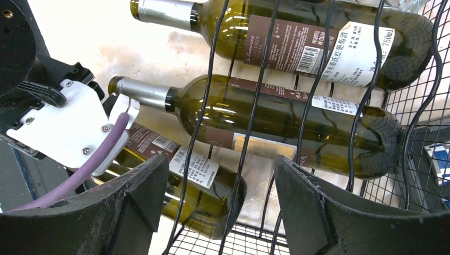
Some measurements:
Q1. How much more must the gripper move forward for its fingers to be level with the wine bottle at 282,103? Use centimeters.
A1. 7.5

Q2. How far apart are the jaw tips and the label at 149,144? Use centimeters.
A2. 9.7

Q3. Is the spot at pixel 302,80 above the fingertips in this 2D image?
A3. yes

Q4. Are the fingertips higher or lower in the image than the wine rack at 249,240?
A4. higher

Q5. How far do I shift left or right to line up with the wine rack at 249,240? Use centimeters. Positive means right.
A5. 3.5

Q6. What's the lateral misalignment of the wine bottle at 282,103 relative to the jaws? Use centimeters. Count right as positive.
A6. 5.7

